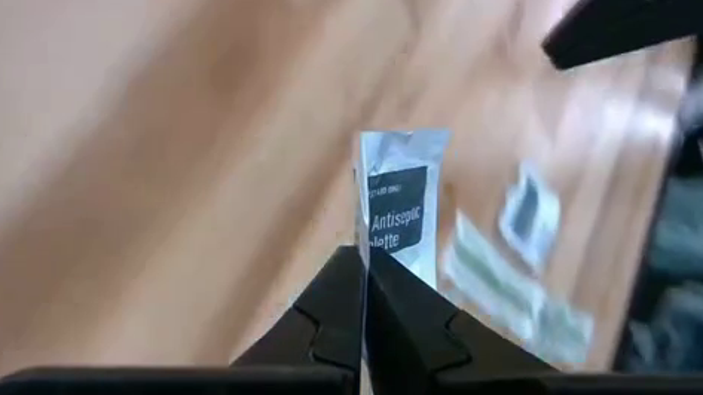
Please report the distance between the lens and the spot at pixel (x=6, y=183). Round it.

0.12 m

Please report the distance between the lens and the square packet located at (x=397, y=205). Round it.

0.12 m

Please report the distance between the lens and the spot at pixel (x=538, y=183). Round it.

0.31 m

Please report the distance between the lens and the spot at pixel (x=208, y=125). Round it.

0.16 m

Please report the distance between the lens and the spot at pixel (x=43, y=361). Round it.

0.13 m

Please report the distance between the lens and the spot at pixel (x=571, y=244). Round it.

0.35 m

